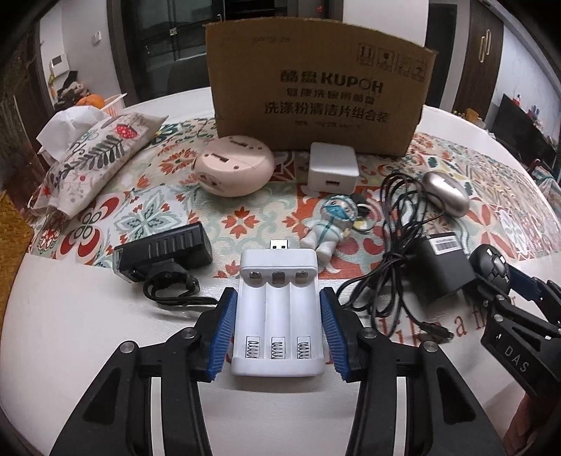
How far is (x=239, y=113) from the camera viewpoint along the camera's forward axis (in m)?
0.18

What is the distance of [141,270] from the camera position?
0.384 ft

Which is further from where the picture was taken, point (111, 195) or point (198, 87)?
point (198, 87)

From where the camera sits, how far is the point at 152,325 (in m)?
0.11

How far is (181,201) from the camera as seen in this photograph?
18.2 centimetres

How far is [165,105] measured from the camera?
1.344 feet

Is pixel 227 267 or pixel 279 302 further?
pixel 227 267

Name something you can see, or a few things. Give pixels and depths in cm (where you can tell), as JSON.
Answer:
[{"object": "cardboard box", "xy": [316, 91], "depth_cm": 16.6}, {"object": "white cube charger", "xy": [333, 167], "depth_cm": 17.2}, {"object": "white three-slot battery charger", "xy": [277, 316], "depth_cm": 10.7}, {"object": "black light", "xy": [168, 249], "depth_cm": 11.9}, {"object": "pink round case", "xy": [233, 168], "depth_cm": 15.6}, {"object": "white tablecloth", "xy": [88, 351]}]

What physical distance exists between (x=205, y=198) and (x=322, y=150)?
0.382 feet

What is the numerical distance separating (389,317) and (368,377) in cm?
7.7

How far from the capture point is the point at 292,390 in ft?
0.31

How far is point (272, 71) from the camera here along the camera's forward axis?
0.15m

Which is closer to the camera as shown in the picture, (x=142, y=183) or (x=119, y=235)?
(x=119, y=235)

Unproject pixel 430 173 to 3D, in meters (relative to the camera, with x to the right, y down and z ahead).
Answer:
(0.158, -0.068, 0.175)

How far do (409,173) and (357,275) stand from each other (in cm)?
16.2

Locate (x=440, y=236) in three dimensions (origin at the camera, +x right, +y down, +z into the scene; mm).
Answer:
(108, -1, 114)

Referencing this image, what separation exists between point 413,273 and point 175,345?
139 millimetres

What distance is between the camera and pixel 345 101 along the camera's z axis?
17.4 centimetres
